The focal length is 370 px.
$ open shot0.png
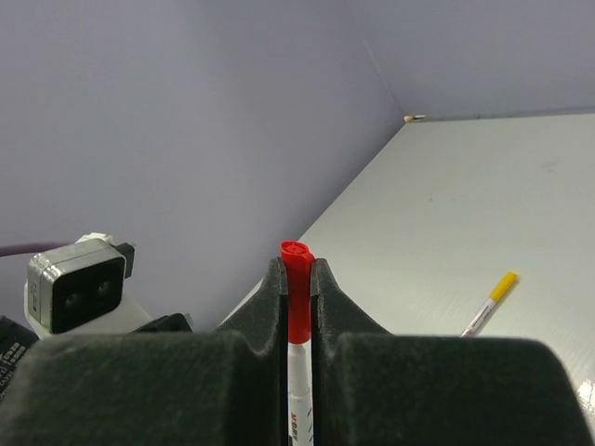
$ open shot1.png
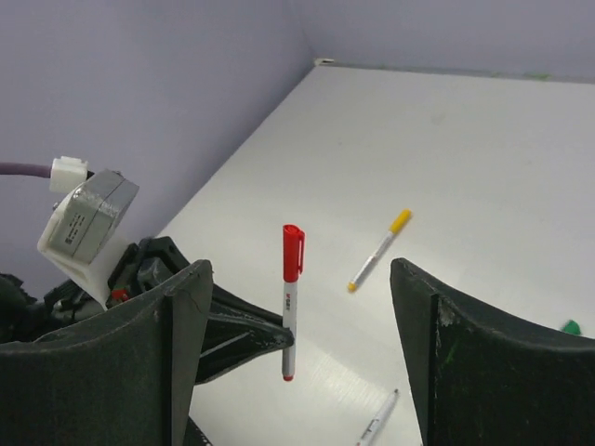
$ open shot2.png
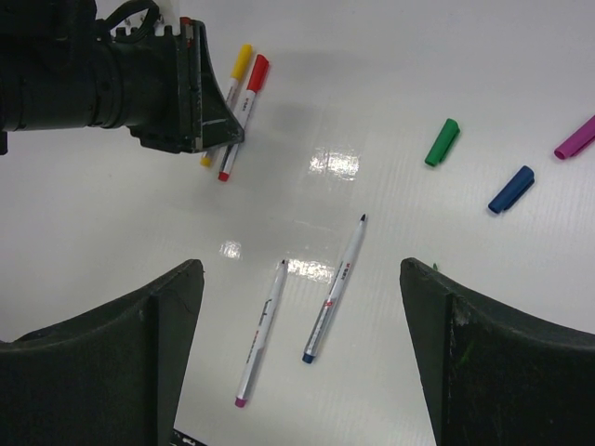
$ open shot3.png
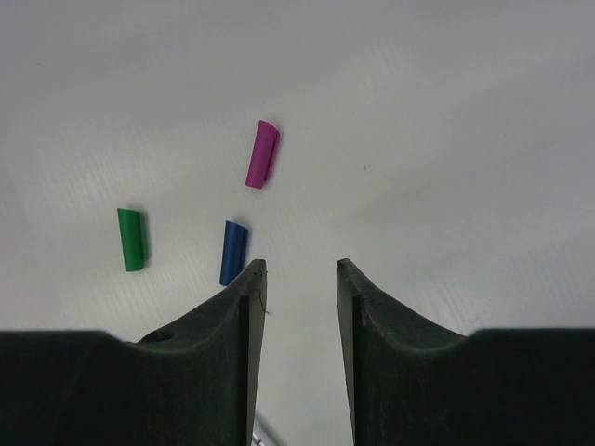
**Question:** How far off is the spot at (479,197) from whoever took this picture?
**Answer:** 9.1 inches.

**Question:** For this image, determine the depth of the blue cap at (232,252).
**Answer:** 9.1 inches.

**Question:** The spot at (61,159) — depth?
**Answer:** 9.6 inches.

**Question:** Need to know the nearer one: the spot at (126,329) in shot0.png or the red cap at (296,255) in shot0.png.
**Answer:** The red cap at (296,255) in shot0.png.

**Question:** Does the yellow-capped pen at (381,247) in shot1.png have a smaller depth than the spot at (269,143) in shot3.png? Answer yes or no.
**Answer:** No.

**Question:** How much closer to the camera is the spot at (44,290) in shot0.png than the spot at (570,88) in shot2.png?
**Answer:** 4.7 inches.

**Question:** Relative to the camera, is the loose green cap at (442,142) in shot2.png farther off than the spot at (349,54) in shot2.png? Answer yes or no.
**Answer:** No.

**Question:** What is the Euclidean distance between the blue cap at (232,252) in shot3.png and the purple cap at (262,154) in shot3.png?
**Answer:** 2.5 inches.

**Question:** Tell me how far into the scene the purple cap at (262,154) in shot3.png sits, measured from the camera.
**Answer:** 9.0 inches.

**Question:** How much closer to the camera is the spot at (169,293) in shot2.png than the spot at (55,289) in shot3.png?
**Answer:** 5.3 inches.

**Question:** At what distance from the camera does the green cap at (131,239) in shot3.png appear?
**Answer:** 9.2 inches.

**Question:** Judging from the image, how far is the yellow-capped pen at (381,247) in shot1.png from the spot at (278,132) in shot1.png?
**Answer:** 15.5 inches.

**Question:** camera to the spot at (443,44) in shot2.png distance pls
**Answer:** 13.2 inches.

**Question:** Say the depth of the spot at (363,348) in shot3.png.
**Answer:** 3.0 inches.

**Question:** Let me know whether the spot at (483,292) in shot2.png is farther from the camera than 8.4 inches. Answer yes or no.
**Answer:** Yes.

